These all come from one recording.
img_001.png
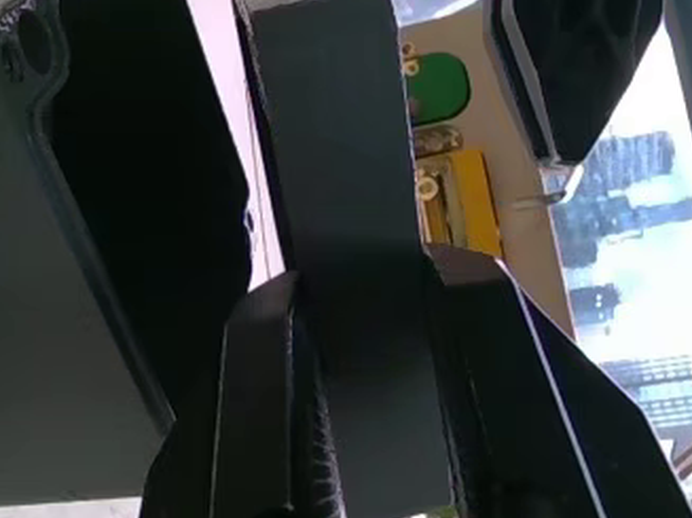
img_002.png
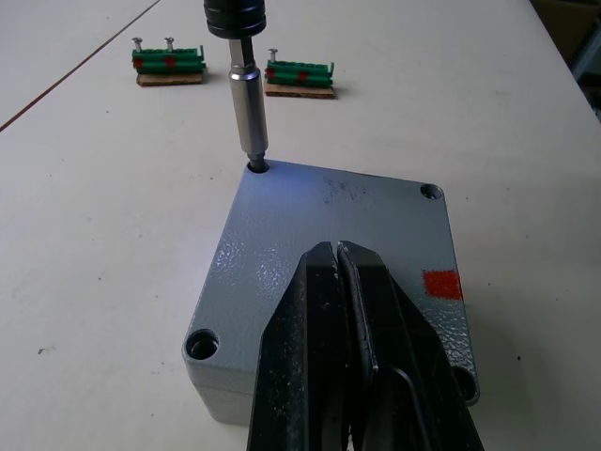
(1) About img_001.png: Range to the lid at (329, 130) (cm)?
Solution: 8.9
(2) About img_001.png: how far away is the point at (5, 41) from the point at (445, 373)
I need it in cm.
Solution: 6.1
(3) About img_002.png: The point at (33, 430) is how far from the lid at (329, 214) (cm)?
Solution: 12.4
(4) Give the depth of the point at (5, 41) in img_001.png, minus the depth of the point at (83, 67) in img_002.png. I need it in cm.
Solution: -17.4
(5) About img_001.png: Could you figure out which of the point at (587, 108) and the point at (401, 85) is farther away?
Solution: point at (587, 108)
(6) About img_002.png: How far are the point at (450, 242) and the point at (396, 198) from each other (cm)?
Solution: 2.5
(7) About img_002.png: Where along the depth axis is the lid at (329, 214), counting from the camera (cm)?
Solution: 12.4
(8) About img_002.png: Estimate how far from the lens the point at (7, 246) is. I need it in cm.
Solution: 16.7
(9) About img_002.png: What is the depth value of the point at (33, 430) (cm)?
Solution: 12.3
